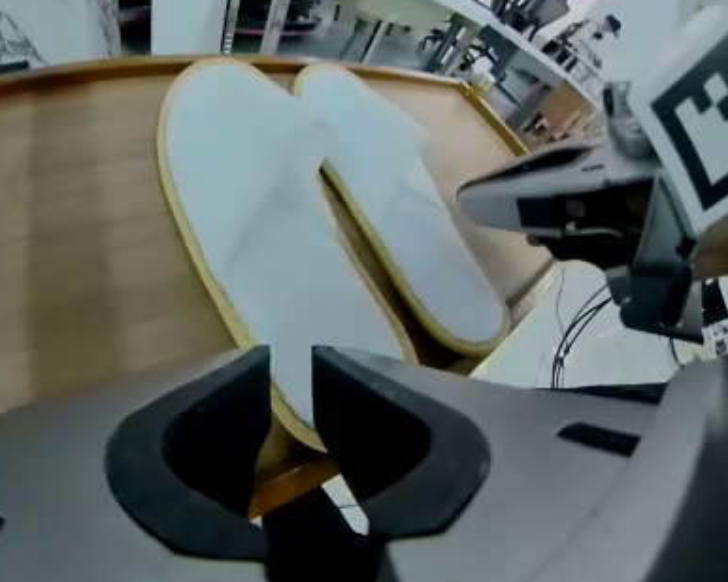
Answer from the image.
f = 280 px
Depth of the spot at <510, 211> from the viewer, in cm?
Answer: I'd say 16.8 cm.
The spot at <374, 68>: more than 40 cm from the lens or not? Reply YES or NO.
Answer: NO.
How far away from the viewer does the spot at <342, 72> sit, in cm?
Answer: Roughly 22.6 cm from the viewpoint.
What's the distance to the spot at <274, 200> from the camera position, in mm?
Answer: Roughly 156 mm from the viewpoint.
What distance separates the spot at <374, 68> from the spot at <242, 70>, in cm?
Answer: Best guess: 17.3 cm.
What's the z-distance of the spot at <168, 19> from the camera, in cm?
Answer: The camera is 39.9 cm from the spot at <168, 19>.
